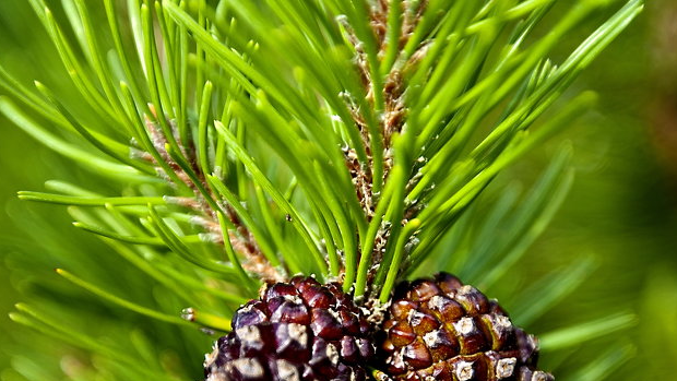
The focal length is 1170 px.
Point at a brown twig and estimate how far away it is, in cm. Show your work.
Pixel: (211, 204)
Edge pixels: (146, 119), (273, 282)
Apparent size = √((273 − 146)² + (282 − 119)²) = 207 px
True size ≈ 3.3 cm
Depth = focal length × true size / apparent size = 1170 × 3.3 / 207 = 18.7 cm
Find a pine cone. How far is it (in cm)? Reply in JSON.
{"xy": [474, 370], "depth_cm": 16.9}
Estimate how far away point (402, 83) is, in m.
0.164
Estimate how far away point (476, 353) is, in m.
0.170
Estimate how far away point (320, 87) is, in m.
0.157
